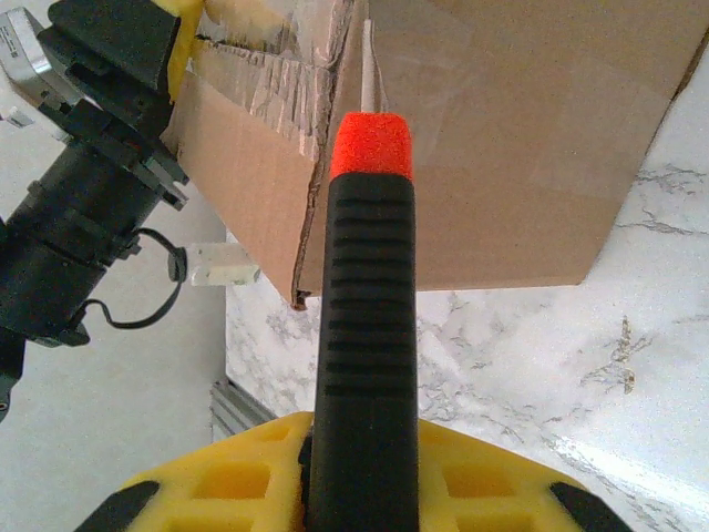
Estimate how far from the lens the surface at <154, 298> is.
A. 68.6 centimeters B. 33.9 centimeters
A
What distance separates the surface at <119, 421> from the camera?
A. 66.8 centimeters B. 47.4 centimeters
A
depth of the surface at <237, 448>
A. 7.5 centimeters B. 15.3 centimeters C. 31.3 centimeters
A
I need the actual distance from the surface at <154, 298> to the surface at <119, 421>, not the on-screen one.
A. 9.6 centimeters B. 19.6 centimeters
B
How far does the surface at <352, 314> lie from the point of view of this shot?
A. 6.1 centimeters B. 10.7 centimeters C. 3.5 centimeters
A
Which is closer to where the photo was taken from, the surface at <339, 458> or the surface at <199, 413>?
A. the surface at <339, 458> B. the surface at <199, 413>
A
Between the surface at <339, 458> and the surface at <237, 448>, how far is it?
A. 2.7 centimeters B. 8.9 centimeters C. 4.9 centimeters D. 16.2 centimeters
A
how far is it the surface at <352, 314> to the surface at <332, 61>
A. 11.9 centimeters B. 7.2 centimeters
B
